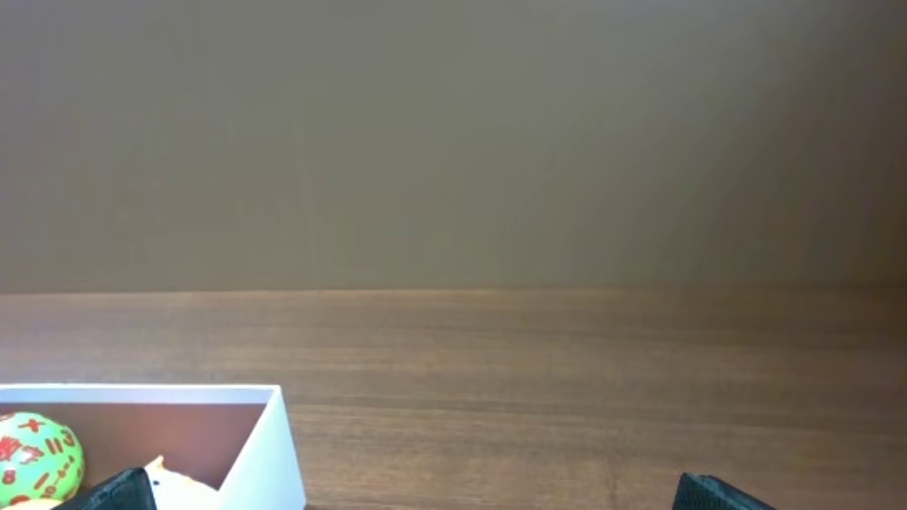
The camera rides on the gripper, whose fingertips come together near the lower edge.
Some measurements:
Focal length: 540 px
- What distance lies between the green ball @ (10,467) and the tips of the gripper?
- 11.6 in
- How far must you still advance to be level with the container @ (259,485)?
- 5.5 in
